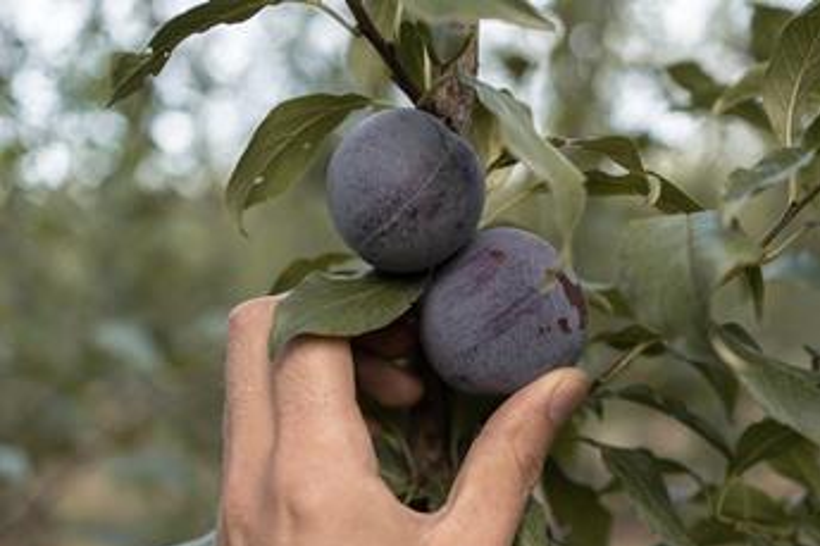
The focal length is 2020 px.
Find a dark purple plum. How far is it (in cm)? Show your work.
Position in the image: (501, 313)
Opposite edges: (439, 373), (558, 261)
Span in pixels = sqrt((558 - 439)^2 + (373 - 261)^2) = 163 px
Real span ≈ 5.0 cm
Depth = focal length * real span / span in pixels = 2020 * 5.0 / 163 = 62.0 cm
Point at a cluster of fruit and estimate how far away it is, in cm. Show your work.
Position in the image: (468, 265)
Opposite edges: (356, 127), (547, 370)
Span in pixels = sqrt((547 - 356)^2 + (370 - 127)^2) = 309 px
Real span ≈ 9.4 cm
Depth = focal length * real span / span in pixels = 2020 * 9.4 / 309 = 61.4 cm
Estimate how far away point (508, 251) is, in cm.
62.2
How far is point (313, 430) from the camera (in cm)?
61.9
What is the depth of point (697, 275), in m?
0.520
